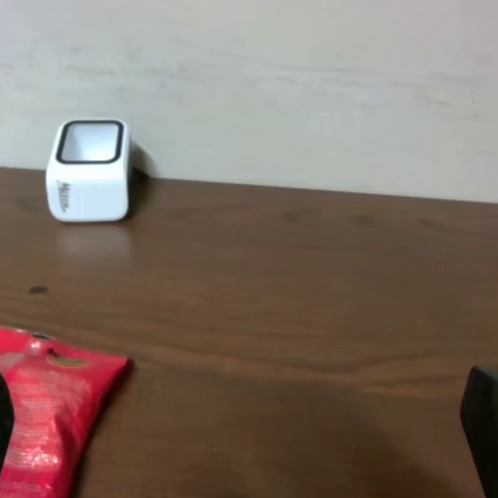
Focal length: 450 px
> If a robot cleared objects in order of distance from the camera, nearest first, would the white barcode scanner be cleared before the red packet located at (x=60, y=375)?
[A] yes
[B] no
B
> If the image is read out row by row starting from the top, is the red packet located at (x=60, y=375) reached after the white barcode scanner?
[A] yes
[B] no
A
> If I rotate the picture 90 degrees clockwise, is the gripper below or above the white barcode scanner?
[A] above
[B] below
B
